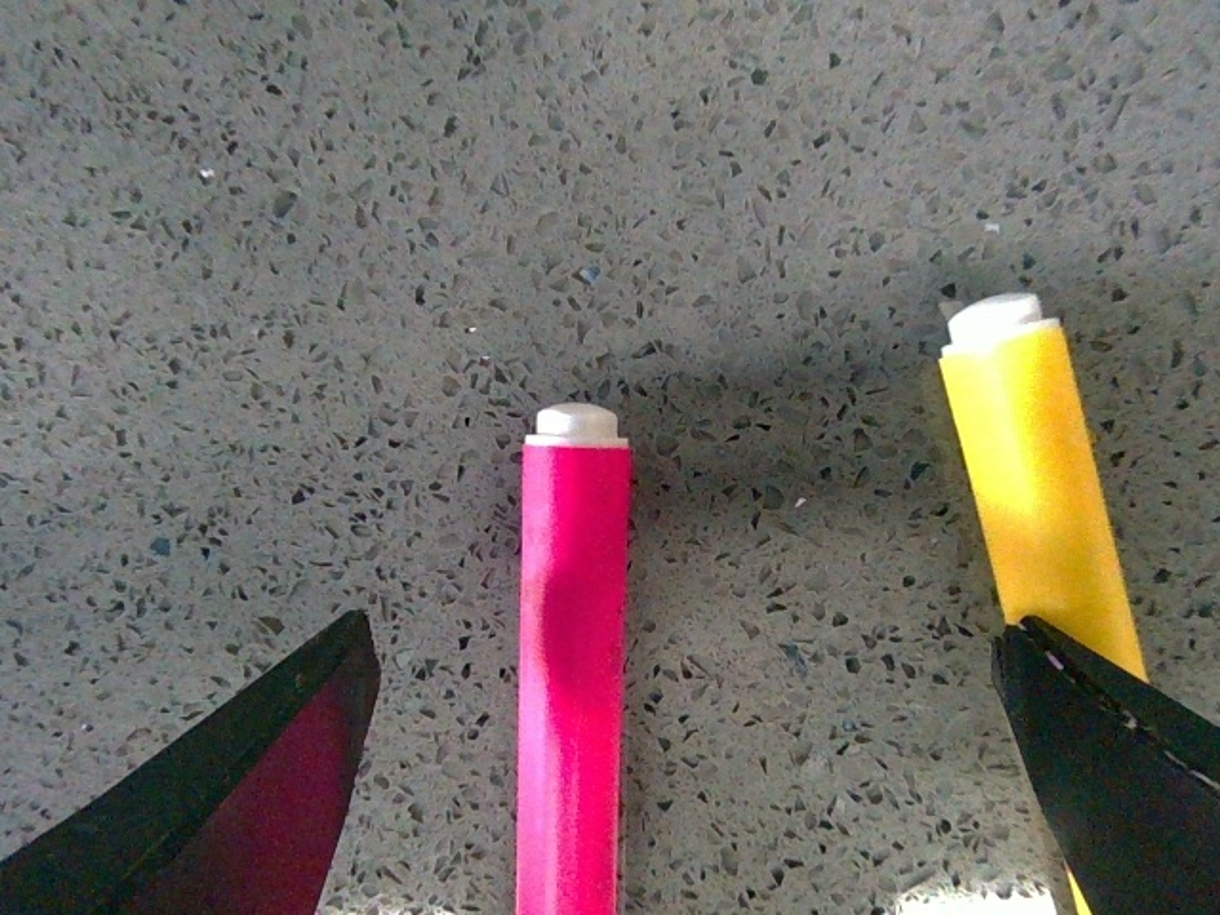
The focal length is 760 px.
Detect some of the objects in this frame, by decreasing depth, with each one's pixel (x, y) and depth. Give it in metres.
pink marker: [576, 467], 0.103 m
yellow marker: [1013, 393], 0.092 m

